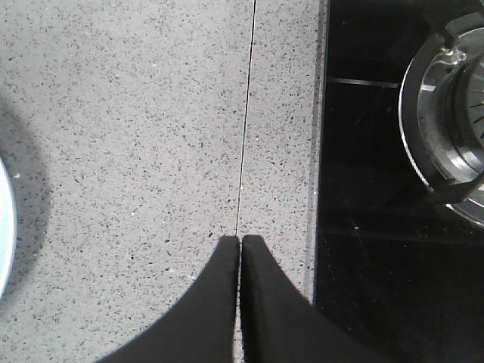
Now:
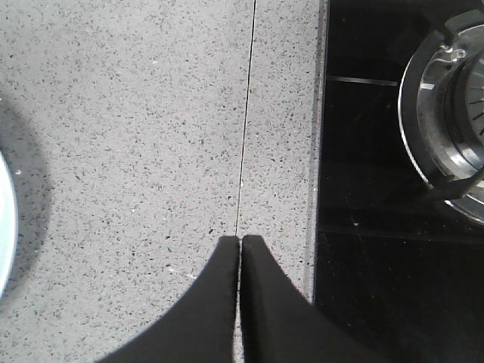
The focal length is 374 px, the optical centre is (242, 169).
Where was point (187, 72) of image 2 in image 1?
[187, 75]
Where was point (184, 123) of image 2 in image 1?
[183, 126]
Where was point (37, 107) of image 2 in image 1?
[36, 110]
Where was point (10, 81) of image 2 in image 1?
[9, 84]
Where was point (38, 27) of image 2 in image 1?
[37, 30]
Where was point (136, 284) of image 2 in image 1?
[135, 288]
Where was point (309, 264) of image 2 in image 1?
[309, 268]
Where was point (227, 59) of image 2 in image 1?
[226, 62]
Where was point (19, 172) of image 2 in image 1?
[18, 175]
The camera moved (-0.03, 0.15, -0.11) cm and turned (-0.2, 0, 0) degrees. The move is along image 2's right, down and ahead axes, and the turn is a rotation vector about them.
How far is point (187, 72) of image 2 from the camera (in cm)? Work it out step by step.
Match in image 1: (187, 75)
Lens distortion: small
Corrected for the turn = (187, 75) rotated by (0.2, 0, 0) degrees = (187, 74)
Parallax in y = 74 − 72 = 2 px, too small to triangulate
Estimated depth ≈ 29.5 cm
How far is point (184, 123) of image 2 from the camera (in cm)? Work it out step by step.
Match in image 1: (183, 126)
Lens distortion: small
Corrected for the turn = (183, 126) rotated by (0.2, 0, 0) degrees = (183, 125)
Parallax in y = 125 − 123 = 2 px, too small to triangulate
Estimated depth ≈ 28.6 cm
